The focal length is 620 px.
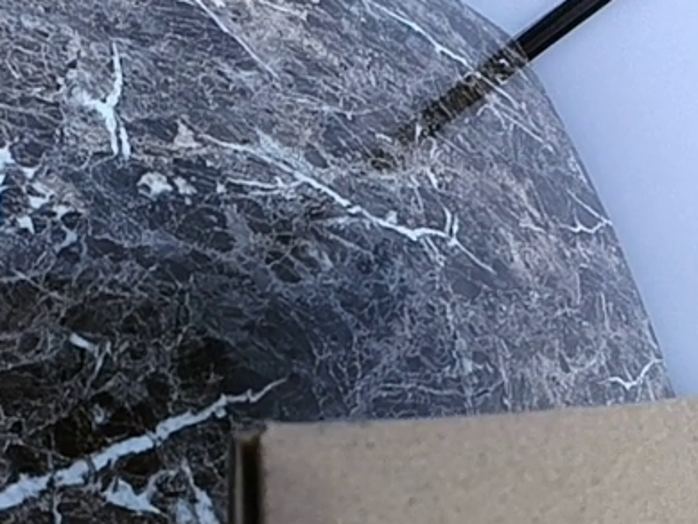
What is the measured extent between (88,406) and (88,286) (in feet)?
0.148

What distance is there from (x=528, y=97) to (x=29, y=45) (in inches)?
23.48

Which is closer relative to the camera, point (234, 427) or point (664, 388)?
point (234, 427)

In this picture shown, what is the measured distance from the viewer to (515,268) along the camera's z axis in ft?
1.483

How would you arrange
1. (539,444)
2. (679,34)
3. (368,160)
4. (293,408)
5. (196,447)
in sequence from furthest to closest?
(679,34) > (368,160) > (293,408) > (196,447) > (539,444)

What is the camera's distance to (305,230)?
305 millimetres

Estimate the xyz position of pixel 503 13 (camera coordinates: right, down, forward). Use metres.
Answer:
(0.228, -0.351, 0.817)

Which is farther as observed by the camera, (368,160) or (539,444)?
(368,160)

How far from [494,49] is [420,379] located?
0.525 m

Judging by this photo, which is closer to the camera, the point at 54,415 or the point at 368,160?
the point at 54,415

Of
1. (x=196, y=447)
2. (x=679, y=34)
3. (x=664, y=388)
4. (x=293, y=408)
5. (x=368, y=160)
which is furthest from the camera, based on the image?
(x=679, y=34)

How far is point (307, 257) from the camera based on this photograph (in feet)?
0.968

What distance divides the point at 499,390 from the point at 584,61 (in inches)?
25.53

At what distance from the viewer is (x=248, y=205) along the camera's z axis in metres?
0.284

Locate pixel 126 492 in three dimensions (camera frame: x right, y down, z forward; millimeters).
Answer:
(-71, 75, 182)

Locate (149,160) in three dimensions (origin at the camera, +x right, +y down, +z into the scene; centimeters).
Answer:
(-8.5, -4.5, 25.4)

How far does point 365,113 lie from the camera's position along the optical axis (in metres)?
0.402

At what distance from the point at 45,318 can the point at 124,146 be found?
0.299ft

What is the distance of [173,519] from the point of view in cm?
18.8

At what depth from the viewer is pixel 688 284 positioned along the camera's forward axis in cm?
70.4

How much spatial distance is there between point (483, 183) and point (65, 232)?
0.348m

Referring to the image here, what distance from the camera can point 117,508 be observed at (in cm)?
17.7

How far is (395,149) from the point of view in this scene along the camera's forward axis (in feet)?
1.331
